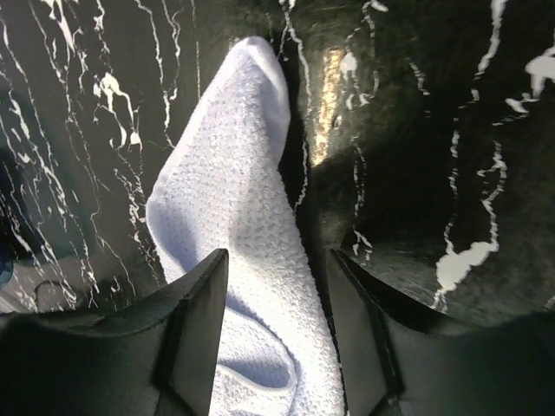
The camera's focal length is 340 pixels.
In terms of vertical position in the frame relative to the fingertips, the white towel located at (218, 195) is further up.
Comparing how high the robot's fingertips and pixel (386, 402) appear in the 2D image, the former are higher.
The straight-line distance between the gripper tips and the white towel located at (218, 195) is 4 cm.
